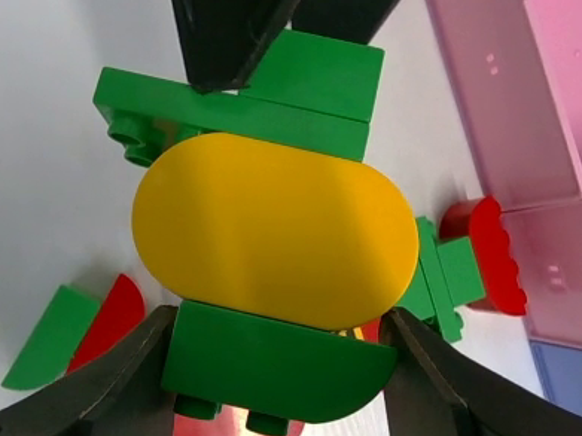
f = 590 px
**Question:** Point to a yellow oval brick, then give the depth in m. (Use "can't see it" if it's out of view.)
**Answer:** column 274, row 244, 0.125 metres

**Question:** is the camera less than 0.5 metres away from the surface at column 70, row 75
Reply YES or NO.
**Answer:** YES

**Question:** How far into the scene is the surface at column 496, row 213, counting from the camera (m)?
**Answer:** 0.293 metres

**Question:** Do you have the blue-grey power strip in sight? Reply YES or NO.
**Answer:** NO

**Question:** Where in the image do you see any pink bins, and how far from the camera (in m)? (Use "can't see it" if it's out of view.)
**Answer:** column 579, row 66, 0.342 metres

